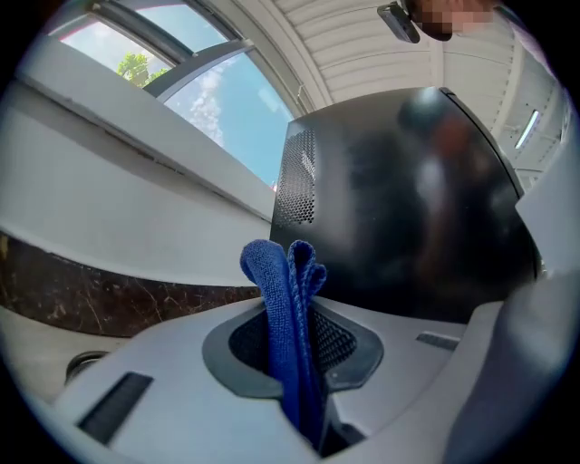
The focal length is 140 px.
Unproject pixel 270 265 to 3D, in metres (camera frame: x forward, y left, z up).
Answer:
(0.085, 0.011, -0.023)

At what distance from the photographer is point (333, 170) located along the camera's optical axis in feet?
0.579

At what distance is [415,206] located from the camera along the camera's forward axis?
120 millimetres

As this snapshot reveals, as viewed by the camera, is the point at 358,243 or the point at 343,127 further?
the point at 343,127

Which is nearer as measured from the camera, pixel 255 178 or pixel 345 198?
pixel 345 198

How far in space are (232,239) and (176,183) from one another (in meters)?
0.171

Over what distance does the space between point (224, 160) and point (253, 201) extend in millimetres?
123

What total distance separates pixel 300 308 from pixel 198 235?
251mm

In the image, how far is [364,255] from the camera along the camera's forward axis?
0.421 feet

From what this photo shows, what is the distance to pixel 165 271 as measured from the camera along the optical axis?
181 mm

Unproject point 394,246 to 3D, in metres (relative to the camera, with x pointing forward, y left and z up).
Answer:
(0.114, -0.104, -0.016)

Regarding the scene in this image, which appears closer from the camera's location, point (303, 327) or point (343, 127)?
point (303, 327)

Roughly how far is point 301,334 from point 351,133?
256mm

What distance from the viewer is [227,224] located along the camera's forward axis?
0.303 meters

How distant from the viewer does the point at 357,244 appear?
13.6 cm

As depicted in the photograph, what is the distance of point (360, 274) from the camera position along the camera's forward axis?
0.423 ft

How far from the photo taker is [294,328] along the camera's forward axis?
7.2 cm
